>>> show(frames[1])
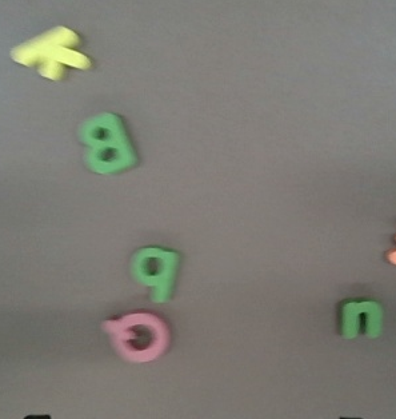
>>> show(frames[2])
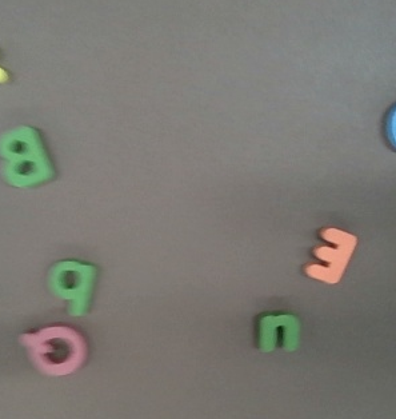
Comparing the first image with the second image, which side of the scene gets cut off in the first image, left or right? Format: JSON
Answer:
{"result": "right"}
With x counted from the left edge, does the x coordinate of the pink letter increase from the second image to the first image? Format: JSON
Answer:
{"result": "yes"}
